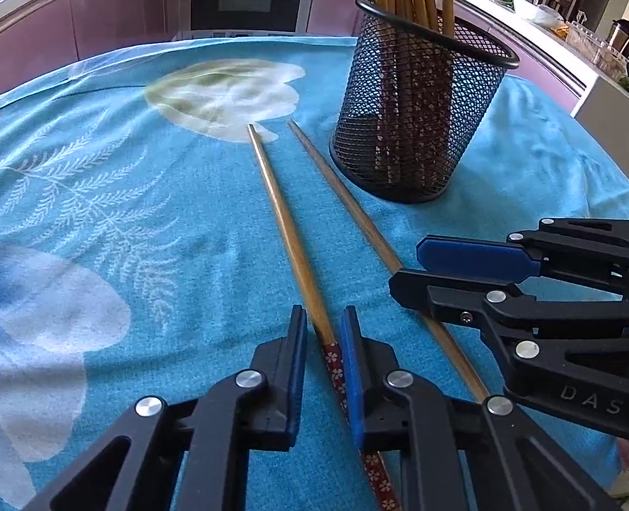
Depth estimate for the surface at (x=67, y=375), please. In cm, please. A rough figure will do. 10 centimetres
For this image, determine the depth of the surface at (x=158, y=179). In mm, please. 161 millimetres
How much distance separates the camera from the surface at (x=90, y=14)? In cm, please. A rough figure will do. 66 centimetres
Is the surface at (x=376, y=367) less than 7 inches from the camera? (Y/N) Y
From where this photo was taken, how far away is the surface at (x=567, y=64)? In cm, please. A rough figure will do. 45 centimetres
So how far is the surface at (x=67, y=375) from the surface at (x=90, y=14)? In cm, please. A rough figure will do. 120 centimetres
